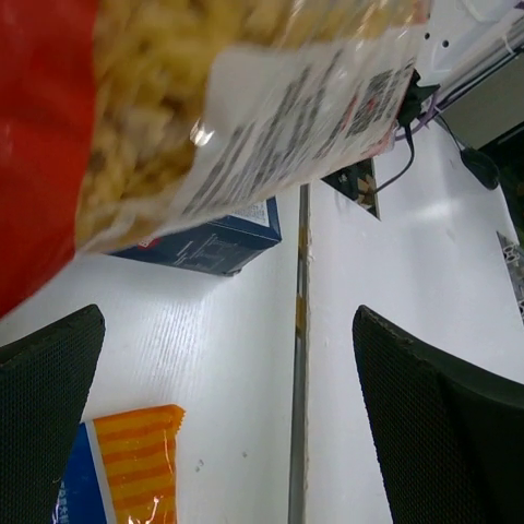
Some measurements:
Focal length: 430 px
Input: In a straight line, how far is the bag at (x=93, y=124) from the fingertips? Use a full sentence.
Output: Distance from the claw tips to the bag at (x=93, y=124) is estimated at 83 mm.
Input: What's the remaining forward stroke to the box at (x=216, y=248)? Use a full sentence.
Output: The box at (x=216, y=248) lies ahead of the gripper tips, along the gripper axis, by 144 mm.
Input: For the next grasp on the box at (x=216, y=248), shift left or shift right? Use a full sentence.
Output: To reach the box at (x=216, y=248), the hand has to go left.
